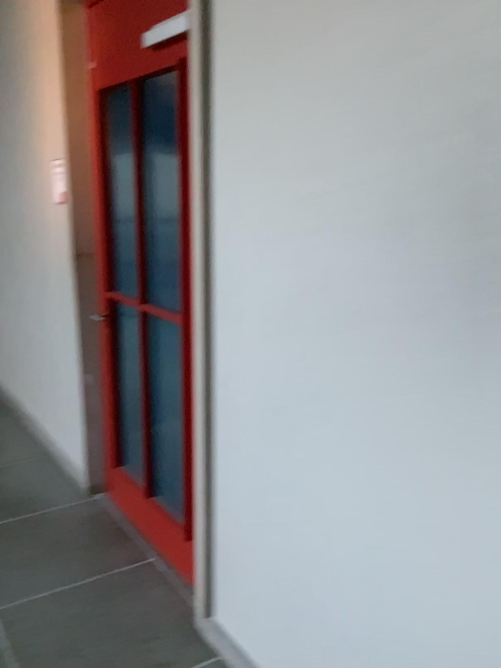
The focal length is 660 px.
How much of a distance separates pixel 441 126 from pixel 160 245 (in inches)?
66.3

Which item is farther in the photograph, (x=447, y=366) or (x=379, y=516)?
(x=379, y=516)

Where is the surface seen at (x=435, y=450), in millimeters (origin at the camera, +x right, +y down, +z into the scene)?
(394, 249, 1403)

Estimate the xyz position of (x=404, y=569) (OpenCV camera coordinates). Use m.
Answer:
(0.36, 0.55, 1.53)

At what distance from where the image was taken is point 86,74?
314 centimetres

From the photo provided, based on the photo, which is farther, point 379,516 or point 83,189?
point 83,189

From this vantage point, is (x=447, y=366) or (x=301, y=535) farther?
(x=301, y=535)

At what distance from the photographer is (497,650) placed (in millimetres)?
1310

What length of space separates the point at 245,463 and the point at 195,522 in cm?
38

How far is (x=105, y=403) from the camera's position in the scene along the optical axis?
3.36m

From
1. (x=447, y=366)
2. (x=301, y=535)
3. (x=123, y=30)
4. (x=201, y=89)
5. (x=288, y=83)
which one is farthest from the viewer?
(x=123, y=30)

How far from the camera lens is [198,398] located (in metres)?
2.24

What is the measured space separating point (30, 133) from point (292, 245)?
9.34 feet

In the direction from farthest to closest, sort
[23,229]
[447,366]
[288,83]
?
[23,229] > [288,83] > [447,366]

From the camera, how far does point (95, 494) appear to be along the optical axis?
343cm

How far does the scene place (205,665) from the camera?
2.19 metres

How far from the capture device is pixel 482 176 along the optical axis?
1.23 m

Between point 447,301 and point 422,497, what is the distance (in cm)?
44

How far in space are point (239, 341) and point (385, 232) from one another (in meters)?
0.73

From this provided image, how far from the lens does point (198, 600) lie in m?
2.42

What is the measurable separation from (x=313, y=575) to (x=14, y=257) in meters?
3.54

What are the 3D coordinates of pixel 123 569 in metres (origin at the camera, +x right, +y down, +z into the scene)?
(-0.53, 0.99, 2.73)

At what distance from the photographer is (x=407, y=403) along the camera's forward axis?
4.80 ft
